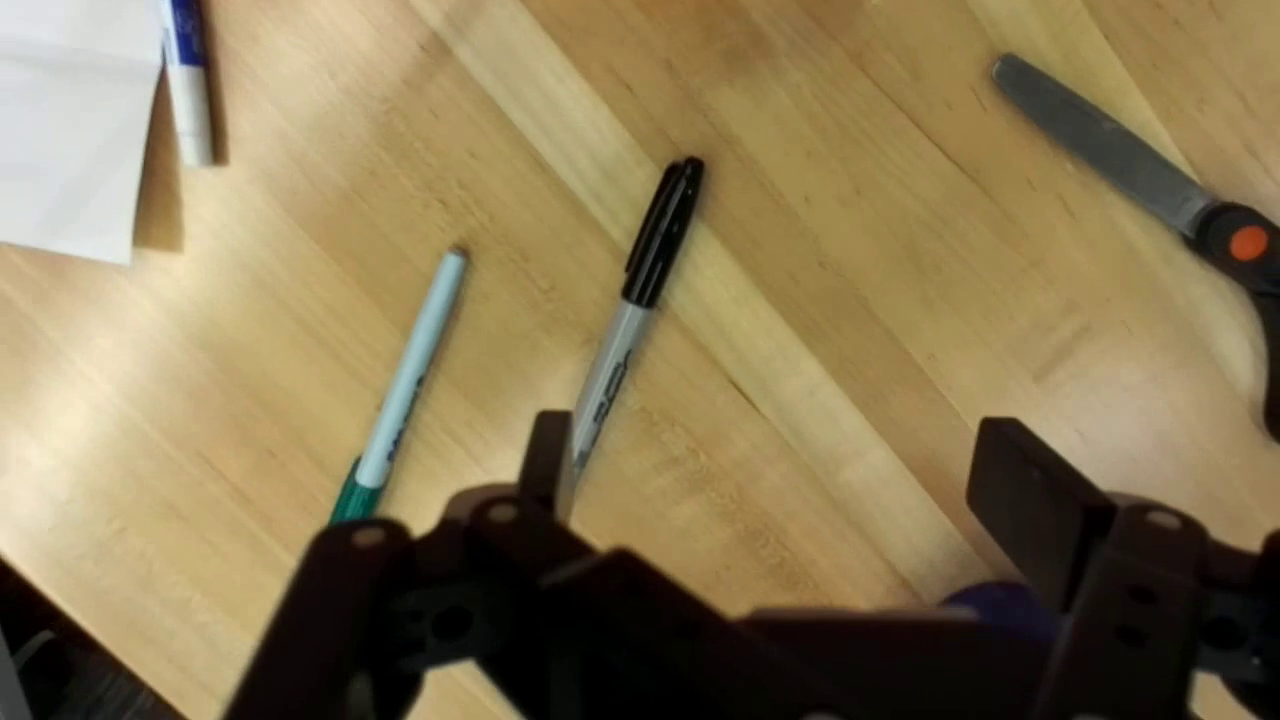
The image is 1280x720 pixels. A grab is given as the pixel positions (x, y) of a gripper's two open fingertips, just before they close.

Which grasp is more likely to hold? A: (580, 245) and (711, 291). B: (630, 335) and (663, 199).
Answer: A

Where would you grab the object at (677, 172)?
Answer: [[586, 291], [679, 328]]

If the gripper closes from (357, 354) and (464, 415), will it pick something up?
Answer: Yes

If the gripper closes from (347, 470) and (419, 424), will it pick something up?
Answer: No

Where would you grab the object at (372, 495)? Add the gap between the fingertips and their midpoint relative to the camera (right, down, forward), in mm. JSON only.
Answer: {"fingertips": [[366, 369], [452, 406]], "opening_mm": 32, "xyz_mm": [-82, 9, 258]}

